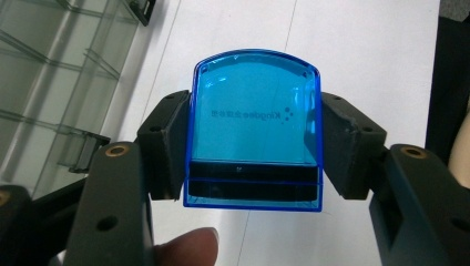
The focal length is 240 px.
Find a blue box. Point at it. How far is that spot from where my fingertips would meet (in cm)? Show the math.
Where the fingertips would meet: at (245, 122), depth ≈ 10.8 cm
Blue box: at (255, 154), depth ≈ 8.9 cm
Forward = object depth - fingertip depth = 8.9 - 10.8 = -1.9 cm
Right of the fingertips ≈ 0.3 cm
Down from the fingertips ≈ 1.3 cm
Distance = √(forward² + right² + down²) = √((-1.9)² + 0.3² + 1.3²) = 2.3 cm
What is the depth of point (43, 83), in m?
0.19
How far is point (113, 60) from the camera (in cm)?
17.7
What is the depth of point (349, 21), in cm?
18.9
